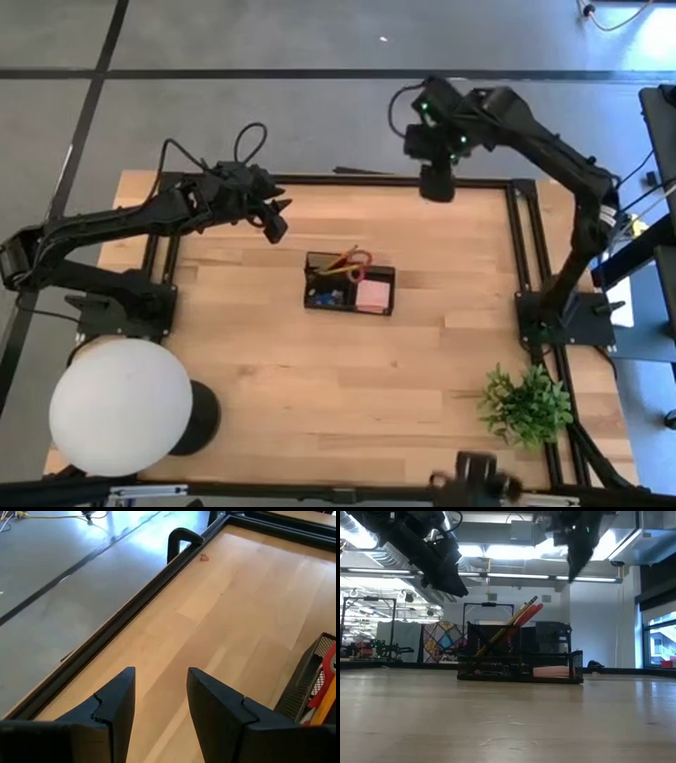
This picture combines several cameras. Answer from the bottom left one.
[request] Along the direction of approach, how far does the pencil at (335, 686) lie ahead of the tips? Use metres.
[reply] Close to 0.07 metres.
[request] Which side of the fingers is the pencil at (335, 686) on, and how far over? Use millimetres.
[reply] Roughly 152 millimetres right.
